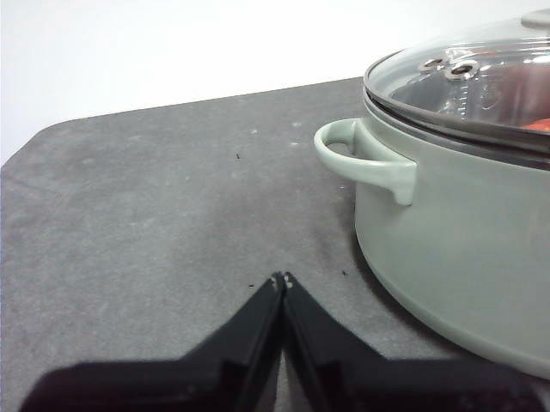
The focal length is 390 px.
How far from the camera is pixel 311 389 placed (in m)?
0.079

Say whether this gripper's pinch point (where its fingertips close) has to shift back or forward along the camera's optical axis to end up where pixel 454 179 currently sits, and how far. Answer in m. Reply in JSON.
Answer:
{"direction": "forward", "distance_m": 0.046}

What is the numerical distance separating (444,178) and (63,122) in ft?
2.327

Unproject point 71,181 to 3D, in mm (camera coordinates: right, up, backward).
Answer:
(-262, 31, -490)

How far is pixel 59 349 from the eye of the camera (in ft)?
0.886

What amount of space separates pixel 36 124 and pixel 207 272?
0.571 m

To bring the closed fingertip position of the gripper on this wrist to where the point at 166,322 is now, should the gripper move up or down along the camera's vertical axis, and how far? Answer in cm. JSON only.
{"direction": "down", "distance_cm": 5.6}

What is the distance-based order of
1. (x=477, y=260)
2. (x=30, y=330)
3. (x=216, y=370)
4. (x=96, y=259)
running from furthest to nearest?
(x=96, y=259)
(x=30, y=330)
(x=477, y=260)
(x=216, y=370)

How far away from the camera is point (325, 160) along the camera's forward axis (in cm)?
21.0

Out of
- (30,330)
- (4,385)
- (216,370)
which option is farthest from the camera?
(30,330)

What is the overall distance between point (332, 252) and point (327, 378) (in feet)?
0.866

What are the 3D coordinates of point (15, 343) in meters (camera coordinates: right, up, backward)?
(-0.190, -0.098, -0.278)

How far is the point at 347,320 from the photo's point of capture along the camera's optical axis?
26.6 cm

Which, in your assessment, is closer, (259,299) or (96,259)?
(259,299)

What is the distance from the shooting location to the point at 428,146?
0.184 m

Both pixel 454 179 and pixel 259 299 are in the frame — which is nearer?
pixel 259 299

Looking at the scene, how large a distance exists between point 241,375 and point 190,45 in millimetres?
695

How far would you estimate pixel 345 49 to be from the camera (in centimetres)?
72.0

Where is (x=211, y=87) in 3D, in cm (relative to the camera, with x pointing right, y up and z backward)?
(-12.7, 21.9, -71.5)

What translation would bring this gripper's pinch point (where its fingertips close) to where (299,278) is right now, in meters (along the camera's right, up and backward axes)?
(0.014, -0.029, -0.171)

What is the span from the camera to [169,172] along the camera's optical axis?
1.583 ft

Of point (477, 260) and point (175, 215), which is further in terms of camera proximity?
point (175, 215)

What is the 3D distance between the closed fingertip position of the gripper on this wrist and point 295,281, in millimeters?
10

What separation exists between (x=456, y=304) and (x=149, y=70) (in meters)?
0.646

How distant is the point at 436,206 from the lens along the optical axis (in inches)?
7.56

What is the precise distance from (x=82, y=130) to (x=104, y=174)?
20.7 cm

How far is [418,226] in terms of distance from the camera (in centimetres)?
20.6
